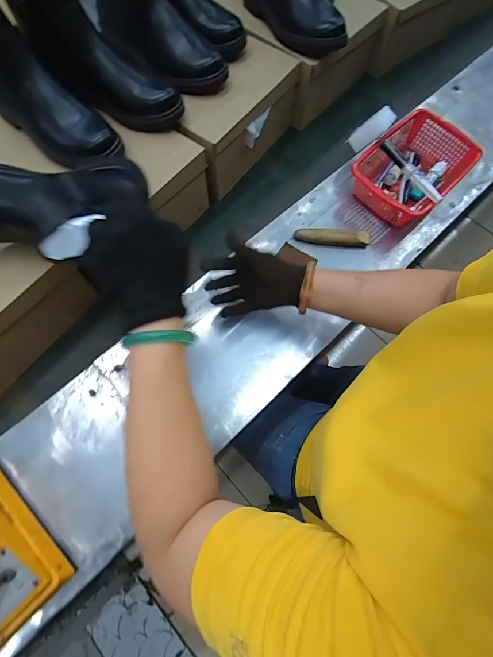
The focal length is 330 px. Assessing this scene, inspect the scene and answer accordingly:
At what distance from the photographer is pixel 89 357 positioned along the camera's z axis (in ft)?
1.673

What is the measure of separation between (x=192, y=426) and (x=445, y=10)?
1.023m

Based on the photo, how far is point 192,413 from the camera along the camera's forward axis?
30.4cm

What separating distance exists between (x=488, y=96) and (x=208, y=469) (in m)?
0.935

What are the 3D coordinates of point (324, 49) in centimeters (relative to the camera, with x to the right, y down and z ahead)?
(13.7, -48.7, 57.6)

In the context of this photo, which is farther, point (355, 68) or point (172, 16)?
point (355, 68)

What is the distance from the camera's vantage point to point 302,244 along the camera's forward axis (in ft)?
1.935

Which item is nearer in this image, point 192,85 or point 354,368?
point 192,85

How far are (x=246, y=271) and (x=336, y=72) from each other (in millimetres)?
521

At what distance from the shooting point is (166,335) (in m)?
0.283

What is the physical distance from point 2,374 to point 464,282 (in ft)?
1.983

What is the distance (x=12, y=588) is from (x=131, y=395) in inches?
11.56

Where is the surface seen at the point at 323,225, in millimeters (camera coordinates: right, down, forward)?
(142, -191, 610)

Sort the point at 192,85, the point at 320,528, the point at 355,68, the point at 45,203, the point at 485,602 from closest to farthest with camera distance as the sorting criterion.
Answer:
the point at 485,602 < the point at 320,528 < the point at 45,203 < the point at 192,85 < the point at 355,68

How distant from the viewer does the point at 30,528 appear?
0.416 m

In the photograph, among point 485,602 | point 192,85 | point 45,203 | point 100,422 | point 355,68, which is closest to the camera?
point 485,602

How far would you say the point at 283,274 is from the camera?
458mm

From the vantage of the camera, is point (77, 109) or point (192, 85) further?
point (192, 85)

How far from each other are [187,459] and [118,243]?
199mm

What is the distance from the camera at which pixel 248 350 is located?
542mm

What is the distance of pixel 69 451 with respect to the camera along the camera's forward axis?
1.516 feet

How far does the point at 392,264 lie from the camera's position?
0.602 metres

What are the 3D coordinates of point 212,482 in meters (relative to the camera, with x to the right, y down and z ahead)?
(-0.029, 0.131, 0.282)
